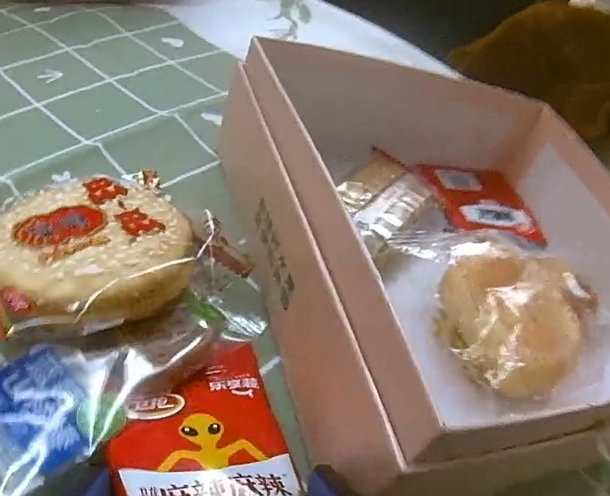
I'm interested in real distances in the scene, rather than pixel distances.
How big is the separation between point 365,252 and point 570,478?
0.147 meters

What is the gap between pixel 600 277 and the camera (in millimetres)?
280

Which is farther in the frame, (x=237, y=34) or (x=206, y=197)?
(x=237, y=34)

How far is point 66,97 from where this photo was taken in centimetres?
28.2

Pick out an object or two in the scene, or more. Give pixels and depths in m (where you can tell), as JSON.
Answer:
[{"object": "pink box", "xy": [280, 241], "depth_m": 0.204}, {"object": "wrapped bun", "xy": [512, 330], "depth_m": 0.206}, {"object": "clear blue packet", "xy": [19, 413]}, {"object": "round sesame cake", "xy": [86, 247], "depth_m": 0.178}, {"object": "red spicy-snack packet", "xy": [205, 435], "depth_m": 0.151}]

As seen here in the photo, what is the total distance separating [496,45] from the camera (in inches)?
27.86

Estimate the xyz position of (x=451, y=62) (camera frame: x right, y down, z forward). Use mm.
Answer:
(217, -271, 763)

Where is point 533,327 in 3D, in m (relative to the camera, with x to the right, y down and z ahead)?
(0.092, 0.028, 0.210)

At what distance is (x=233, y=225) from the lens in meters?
0.248

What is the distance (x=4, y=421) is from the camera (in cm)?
14.1

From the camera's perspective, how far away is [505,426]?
0.127 m

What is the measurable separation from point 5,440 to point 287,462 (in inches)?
3.27

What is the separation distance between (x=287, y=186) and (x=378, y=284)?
2.53 inches

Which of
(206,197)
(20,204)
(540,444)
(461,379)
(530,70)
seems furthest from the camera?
(530,70)

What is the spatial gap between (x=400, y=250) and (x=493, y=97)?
13.6cm

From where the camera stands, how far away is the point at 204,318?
19.0 centimetres

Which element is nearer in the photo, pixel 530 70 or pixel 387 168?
pixel 387 168

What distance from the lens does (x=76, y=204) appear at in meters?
0.198
